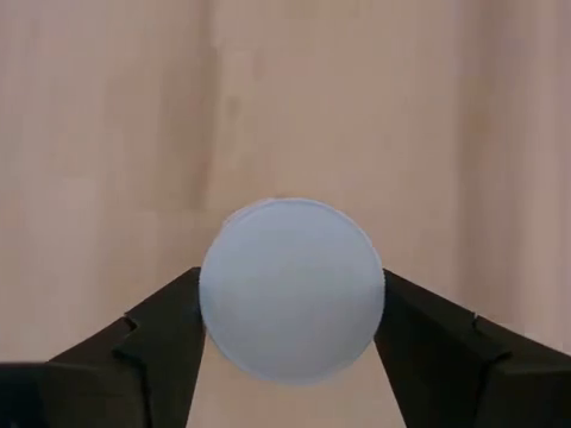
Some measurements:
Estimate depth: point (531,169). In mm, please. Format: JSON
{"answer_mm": 179}

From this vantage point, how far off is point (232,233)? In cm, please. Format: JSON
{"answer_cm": 9.0}

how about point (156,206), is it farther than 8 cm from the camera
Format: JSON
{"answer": true}

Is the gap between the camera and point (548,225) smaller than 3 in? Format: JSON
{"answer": false}

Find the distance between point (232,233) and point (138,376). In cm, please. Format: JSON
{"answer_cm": 4.0}

